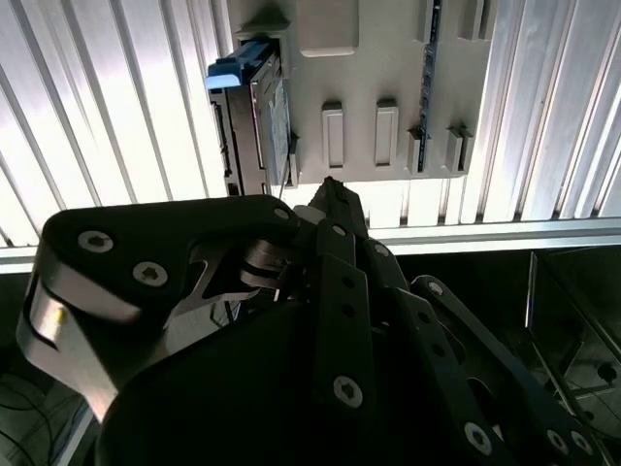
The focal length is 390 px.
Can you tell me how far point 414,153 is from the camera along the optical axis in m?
0.330

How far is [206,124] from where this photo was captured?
350mm

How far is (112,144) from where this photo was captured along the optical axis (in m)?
0.361

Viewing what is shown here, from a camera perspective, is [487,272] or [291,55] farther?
[487,272]

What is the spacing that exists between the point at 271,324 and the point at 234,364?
1.4 centimetres

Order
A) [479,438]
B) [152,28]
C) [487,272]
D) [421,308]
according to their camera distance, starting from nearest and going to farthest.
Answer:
[479,438], [421,308], [152,28], [487,272]

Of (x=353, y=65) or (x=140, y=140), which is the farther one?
(x=140, y=140)

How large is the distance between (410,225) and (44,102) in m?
0.367

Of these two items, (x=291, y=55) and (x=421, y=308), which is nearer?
(x=421, y=308)

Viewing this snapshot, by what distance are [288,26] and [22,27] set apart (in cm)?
21.7

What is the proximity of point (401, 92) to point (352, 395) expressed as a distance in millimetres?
304

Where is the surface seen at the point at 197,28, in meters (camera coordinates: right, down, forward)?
(-0.090, -0.163, 0.307)

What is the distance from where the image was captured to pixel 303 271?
110 mm

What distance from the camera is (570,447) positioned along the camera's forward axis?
0.262ft

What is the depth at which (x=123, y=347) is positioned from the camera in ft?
0.228

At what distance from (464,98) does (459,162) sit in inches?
2.14

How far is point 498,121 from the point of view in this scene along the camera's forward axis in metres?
0.344

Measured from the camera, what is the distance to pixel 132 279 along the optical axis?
70mm

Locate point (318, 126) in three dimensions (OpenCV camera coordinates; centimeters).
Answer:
(0.8, -9.2, 33.9)

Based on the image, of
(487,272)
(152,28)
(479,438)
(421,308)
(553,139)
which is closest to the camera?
(479,438)

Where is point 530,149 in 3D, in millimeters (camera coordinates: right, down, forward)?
(207, -76, 358)

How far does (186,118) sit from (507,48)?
28.0 cm

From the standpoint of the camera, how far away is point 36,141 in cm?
35.9
